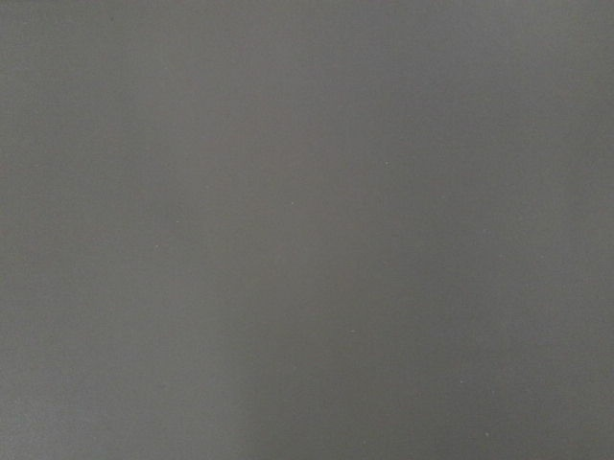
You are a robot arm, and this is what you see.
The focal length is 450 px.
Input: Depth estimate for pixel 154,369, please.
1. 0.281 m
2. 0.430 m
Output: 1
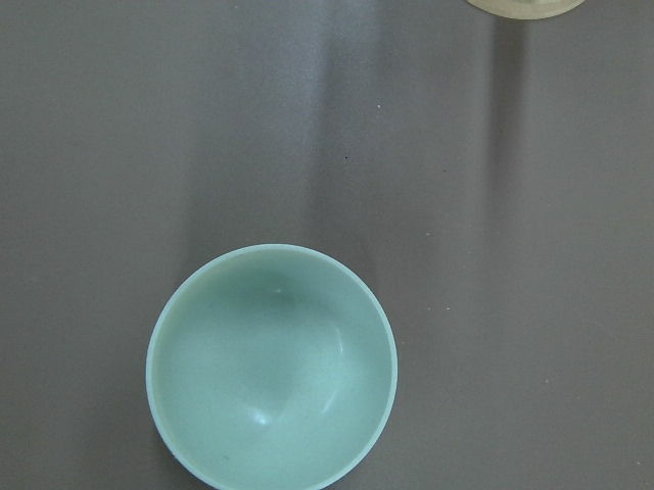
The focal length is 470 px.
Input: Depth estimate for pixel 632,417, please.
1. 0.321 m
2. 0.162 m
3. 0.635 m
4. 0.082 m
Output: 1
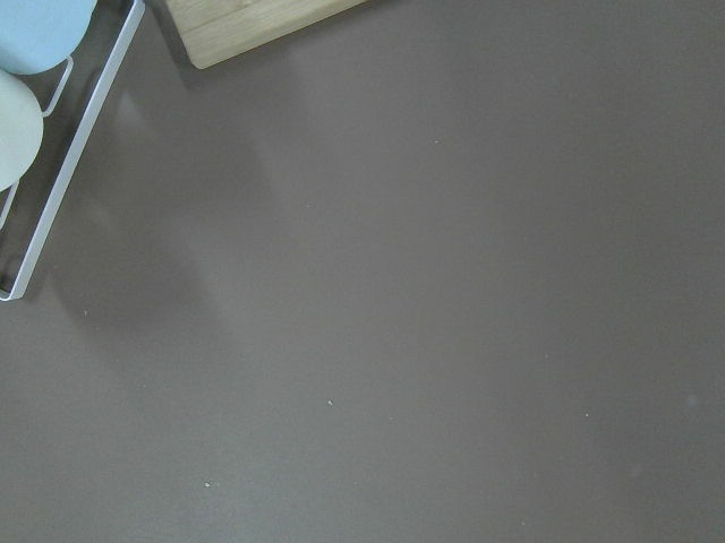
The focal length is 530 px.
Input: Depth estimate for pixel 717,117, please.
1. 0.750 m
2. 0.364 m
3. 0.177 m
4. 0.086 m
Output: 2
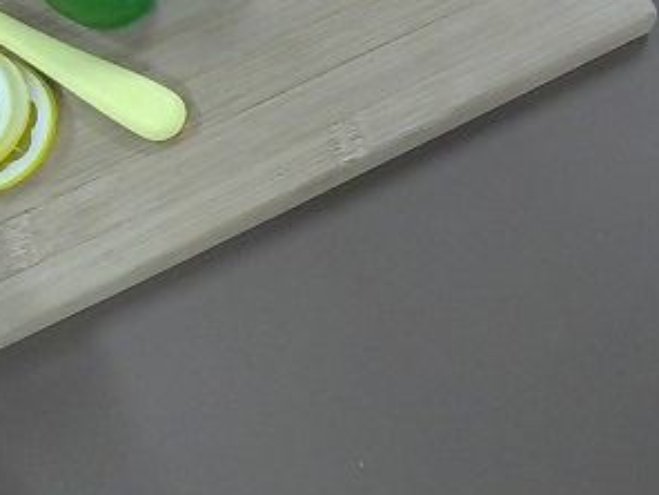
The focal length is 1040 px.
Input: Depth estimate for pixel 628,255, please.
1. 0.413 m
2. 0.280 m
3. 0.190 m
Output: 1
